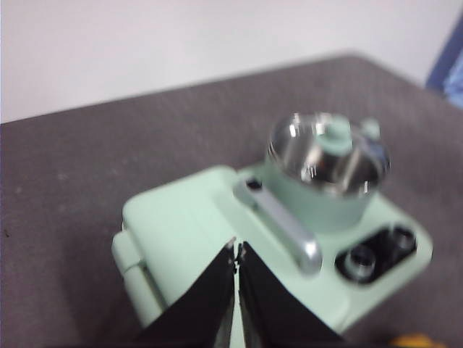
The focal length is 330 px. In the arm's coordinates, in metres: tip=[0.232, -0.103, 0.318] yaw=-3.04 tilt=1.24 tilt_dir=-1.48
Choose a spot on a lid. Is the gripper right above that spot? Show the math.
Lid: at (330, 146)
Going straight down, the gripper lands at: (239, 253)
Gap right in the picture: about 0.121 m
Gap up in the picture: about 0.271 m
Picture right, in the arm's axes = (cos(yaw), sin(yaw)) = (cos(-3.04), sin(-3.04)) = (-0.995, -0.101)
Picture up, in the arm's axes = (-sin(yaw), cos(yaw)) = (0.101, -0.995)
Move = gap right * picture right + gap up * picture up = 0.121 * (-0.995, -0.101) + 0.271 * (0.101, -0.995) = (-0.093, -0.282) m
Target = tip + move = (0.232, -0.103) + (-0.093, -0.282) = (0.139, -0.385) m
Distance to move = sqrt((-0.093)^2 + (-0.282)^2) = 0.297 m
Lined up (within 0.02 m)? 0.297 >= 0.02, so no
